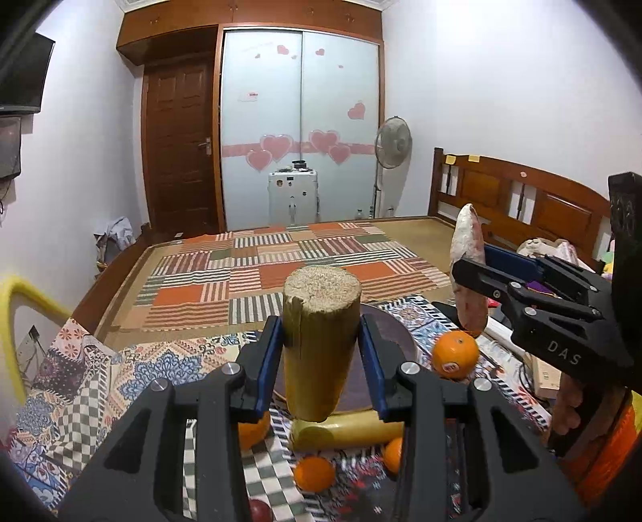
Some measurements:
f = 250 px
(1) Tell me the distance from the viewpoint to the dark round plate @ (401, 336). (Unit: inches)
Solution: Approximately 11.9 inches
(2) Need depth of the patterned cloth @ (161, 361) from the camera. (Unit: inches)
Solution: Approximately 10.6 inches
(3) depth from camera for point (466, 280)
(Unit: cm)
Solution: Approximately 14.2 centimetres
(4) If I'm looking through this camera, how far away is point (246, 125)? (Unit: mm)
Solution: Approximately 1776 millimetres
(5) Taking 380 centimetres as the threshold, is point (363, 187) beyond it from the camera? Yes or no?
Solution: No
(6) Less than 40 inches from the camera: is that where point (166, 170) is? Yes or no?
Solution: No
